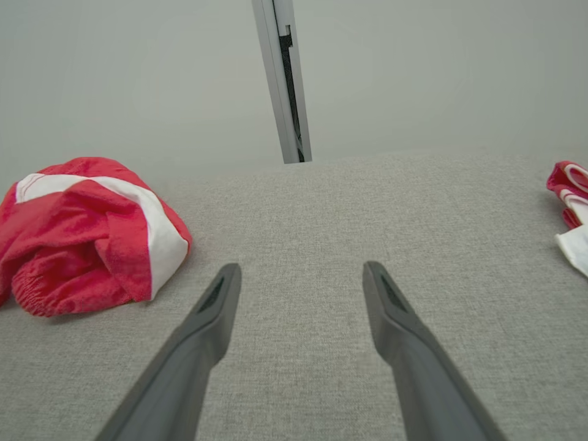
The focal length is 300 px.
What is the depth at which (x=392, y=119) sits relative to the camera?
2.051ft

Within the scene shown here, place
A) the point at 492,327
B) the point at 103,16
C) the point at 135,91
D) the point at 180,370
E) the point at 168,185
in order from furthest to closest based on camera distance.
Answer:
the point at 135,91 → the point at 103,16 → the point at 168,185 → the point at 492,327 → the point at 180,370

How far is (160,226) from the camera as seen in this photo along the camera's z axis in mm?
201

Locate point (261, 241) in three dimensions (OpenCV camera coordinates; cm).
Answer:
(-2.6, 1.7, 24.5)

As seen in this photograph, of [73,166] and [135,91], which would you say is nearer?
[73,166]

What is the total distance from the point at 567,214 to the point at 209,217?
0.294 meters

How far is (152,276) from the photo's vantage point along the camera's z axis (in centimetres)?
19.5

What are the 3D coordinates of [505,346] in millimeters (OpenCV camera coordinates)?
(108, 64, 146)

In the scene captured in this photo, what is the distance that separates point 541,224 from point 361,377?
0.184 meters

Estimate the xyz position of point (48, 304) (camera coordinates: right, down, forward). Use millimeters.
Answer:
(-158, 54, 189)

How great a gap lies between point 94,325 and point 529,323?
262mm

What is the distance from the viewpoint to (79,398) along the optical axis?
15.5cm

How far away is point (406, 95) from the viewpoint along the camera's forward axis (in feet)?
1.959

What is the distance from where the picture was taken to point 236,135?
665mm

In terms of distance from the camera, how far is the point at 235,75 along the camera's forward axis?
601 mm

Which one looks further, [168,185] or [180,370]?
[168,185]

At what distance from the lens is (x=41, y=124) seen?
0.675 meters

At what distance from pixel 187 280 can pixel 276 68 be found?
50.3 cm

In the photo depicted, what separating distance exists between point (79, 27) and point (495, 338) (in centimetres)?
77.5

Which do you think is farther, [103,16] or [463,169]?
[103,16]

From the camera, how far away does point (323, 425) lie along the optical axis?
0.129 m

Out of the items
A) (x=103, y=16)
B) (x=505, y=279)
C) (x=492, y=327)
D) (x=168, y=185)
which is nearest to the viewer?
(x=492, y=327)

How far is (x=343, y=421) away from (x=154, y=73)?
2.214 feet
